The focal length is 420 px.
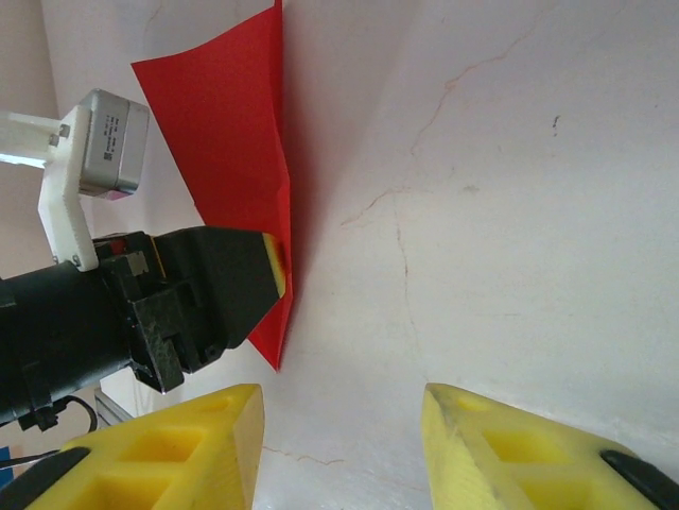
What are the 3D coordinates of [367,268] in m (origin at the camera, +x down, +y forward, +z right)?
(0.006, 0.200, 0.014)

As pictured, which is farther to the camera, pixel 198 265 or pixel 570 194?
pixel 198 265

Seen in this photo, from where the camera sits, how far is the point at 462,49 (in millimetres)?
150

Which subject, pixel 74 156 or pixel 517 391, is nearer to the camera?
pixel 517 391

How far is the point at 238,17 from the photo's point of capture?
0.254 meters

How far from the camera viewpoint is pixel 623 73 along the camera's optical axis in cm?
11.6

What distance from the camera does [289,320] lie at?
25.4 centimetres

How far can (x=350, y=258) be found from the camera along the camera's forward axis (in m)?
0.208

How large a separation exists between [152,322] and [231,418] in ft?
0.363

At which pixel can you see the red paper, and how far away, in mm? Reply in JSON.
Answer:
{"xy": [228, 128], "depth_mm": 243}

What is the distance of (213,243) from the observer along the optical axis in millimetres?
189

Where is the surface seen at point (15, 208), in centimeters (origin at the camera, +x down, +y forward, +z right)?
(-7.3, 65.0, -50.7)

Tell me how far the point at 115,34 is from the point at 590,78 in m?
0.459

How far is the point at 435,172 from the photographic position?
16.6 cm

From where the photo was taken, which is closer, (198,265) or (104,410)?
(198,265)

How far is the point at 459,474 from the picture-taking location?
67 millimetres

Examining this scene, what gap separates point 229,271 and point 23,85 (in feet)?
2.329

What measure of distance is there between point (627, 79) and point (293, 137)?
0.509ft
